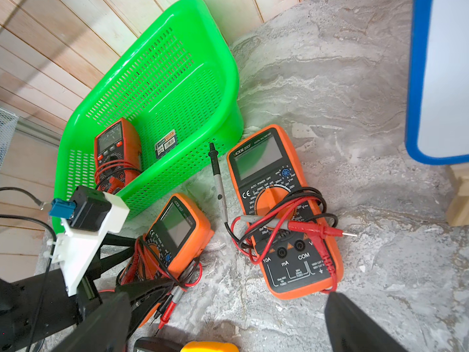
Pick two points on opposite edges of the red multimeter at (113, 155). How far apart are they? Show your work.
True size ≈ 8.7 cm
Edges: (94, 157), (140, 154)
Size in the image = √((140 - 94)² + (157 - 154)²) = 46 px
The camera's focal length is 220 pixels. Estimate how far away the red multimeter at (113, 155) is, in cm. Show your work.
Depth = focal length × true size / size in the image = 220 × 8.7 / 46 = 41.6 cm
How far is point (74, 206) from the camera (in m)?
0.207
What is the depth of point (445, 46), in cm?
10.5
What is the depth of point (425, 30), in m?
0.101
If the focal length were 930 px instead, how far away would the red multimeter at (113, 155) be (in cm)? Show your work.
Depth = focal length × true size / size in the image = 930 × 8.7 / 46 = 175.9 cm
